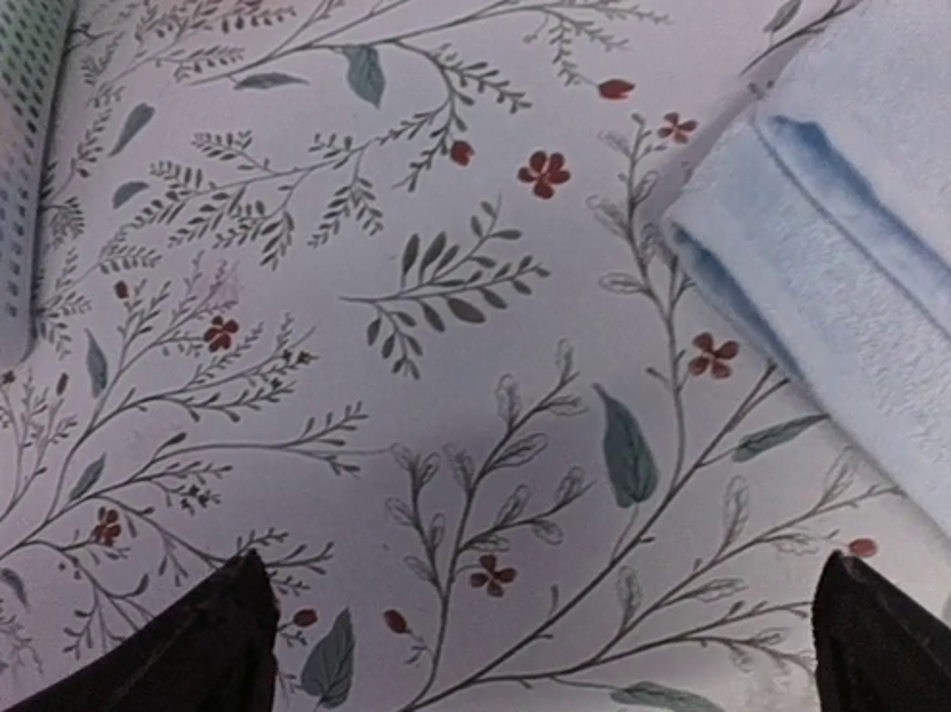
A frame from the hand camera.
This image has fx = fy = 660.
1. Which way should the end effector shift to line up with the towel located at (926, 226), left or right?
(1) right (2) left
1
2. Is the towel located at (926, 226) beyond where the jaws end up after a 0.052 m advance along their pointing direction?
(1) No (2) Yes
2
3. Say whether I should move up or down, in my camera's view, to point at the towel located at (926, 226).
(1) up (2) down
1
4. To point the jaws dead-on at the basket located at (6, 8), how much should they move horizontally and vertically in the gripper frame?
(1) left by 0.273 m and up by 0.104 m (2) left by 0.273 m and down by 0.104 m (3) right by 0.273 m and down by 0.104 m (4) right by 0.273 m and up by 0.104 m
1
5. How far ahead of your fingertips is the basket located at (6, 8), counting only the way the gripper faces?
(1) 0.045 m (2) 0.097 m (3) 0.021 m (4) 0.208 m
4
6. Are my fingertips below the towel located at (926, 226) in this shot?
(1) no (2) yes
2
